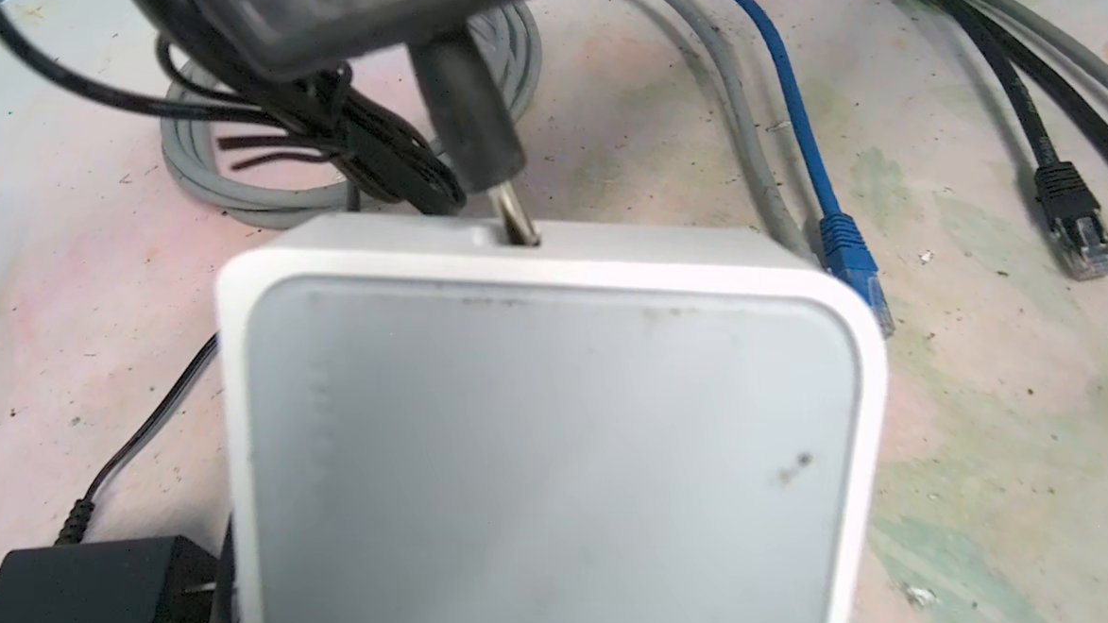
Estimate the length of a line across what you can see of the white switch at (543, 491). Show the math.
Physical span ≈ 6.8 cm
Edges: (229, 491), (872, 491)
Span in the image = 872 - 229 = 643 px
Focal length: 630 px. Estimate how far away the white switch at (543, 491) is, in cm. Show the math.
Distance = focal length * physical span / span in the image = 630 * 6.8 / 643 = 6.7 cm
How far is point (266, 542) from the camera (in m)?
0.069
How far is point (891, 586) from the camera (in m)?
0.167
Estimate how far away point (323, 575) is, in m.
0.069
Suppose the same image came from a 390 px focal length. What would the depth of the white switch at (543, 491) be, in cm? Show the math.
Distance = focal length * physical span / span in the image = 390 * 6.8 / 643 = 4.1 cm
